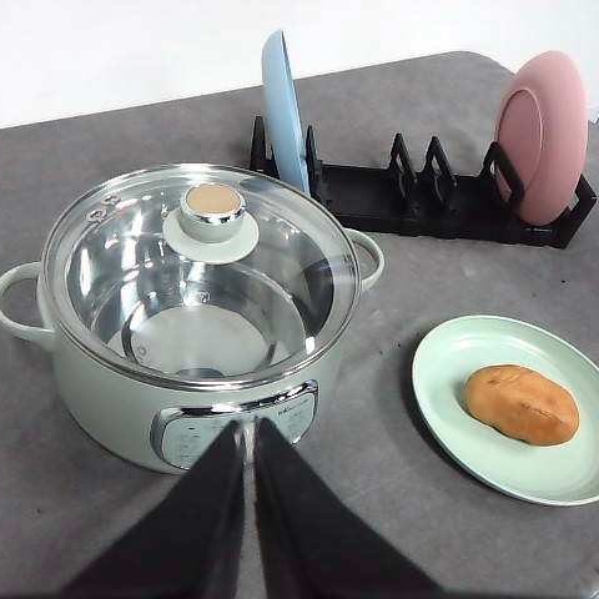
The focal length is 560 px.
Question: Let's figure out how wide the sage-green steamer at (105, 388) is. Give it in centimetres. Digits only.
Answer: 24.6

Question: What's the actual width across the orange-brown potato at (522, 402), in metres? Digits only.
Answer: 0.062

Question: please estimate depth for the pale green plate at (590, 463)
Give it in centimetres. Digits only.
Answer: 50.7

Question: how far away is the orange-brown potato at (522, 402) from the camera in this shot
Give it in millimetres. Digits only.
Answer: 493

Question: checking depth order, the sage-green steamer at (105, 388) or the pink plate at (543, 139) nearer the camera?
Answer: sage-green steamer

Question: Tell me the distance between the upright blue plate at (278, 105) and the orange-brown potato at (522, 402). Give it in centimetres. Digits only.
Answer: 36.1

